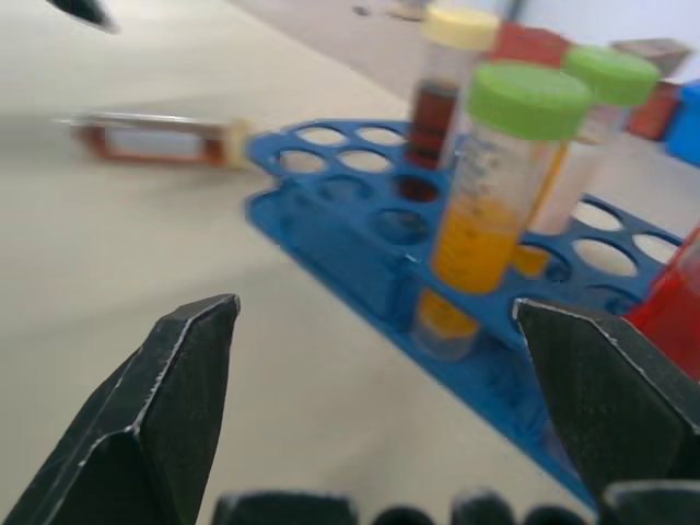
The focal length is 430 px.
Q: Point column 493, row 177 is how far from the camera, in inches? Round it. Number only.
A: 5
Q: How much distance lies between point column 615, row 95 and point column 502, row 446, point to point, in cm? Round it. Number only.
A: 14
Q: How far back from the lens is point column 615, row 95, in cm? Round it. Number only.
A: 16
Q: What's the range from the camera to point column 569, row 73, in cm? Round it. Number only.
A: 17
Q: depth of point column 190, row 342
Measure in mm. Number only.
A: 72
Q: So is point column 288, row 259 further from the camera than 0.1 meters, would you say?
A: Yes.
